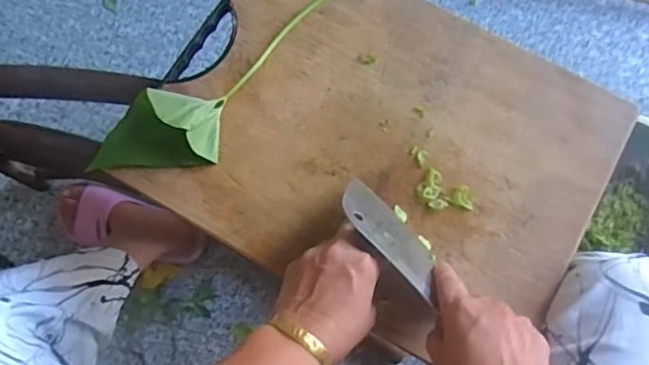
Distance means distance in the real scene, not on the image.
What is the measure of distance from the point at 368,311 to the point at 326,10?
0.300m

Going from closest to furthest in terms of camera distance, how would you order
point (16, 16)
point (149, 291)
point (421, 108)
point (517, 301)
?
point (517, 301) → point (421, 108) → point (149, 291) → point (16, 16)

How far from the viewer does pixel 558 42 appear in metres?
0.945

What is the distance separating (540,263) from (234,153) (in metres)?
0.284

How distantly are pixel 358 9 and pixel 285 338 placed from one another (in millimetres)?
329

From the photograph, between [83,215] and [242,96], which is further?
[83,215]

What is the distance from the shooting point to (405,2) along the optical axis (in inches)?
21.73

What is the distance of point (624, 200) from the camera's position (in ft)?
2.724

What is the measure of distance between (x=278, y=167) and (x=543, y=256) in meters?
0.243

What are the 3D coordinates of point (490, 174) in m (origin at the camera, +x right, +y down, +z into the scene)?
(0.148, -0.007, 0.499)

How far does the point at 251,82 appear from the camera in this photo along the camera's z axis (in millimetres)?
528

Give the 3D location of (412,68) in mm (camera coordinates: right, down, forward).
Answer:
(84, -107, 531)

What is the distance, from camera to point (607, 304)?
0.425 meters

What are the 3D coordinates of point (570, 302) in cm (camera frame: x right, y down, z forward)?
(19.6, 9.5, 44.1)

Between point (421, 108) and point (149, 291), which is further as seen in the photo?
point (149, 291)

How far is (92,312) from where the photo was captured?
62.7cm

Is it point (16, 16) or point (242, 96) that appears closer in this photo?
point (242, 96)

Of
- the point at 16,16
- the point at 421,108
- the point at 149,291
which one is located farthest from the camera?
the point at 16,16

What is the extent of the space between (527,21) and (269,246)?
700 millimetres

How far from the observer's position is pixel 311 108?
525 mm

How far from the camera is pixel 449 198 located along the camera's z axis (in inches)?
19.33

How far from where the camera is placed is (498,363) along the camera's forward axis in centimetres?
34.1

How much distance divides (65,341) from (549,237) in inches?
19.03
